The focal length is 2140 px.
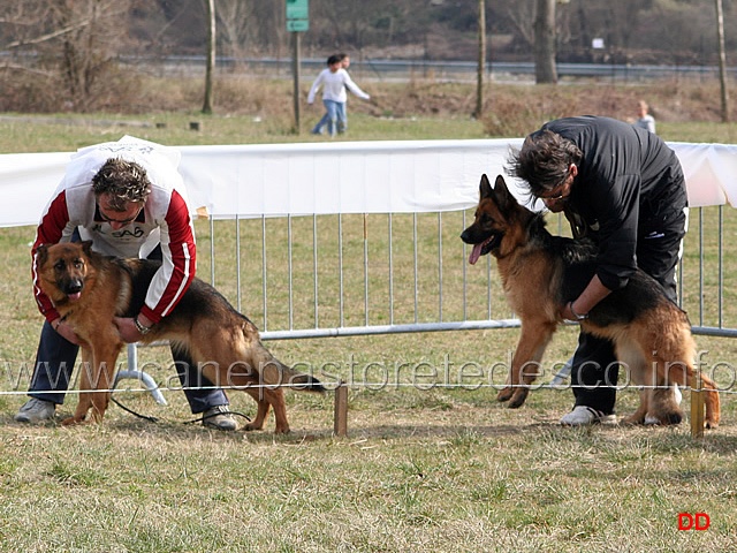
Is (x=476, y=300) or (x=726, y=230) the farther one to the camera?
(x=726, y=230)

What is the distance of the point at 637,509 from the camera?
858 centimetres

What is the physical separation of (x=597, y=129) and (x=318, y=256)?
1247 centimetres

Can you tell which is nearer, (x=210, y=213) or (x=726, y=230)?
(x=210, y=213)

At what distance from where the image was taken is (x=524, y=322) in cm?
1204

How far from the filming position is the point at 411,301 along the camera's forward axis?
20.0 m

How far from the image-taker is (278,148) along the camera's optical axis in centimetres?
1340

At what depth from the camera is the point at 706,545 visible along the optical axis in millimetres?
7707

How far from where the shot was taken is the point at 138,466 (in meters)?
9.76

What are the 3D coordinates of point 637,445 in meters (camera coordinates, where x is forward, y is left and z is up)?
(10.79, -1.35, -0.85)

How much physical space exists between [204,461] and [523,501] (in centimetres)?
175

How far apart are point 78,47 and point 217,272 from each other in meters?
33.8

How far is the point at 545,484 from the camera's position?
30.6 ft

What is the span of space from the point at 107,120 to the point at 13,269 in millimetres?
24251

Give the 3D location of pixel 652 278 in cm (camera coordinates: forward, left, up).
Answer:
(1170, -155, -1)

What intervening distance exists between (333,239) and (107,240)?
43.0 feet

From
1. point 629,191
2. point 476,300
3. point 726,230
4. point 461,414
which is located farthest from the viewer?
point 726,230

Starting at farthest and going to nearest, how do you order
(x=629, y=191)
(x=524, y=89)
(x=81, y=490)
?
(x=524, y=89) > (x=629, y=191) > (x=81, y=490)

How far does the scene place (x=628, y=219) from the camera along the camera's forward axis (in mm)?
10797

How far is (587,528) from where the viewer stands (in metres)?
8.22

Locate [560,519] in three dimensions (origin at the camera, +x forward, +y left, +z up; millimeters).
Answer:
(8398, -752, -951)

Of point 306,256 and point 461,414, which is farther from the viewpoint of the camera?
point 306,256

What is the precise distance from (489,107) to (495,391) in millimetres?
45620
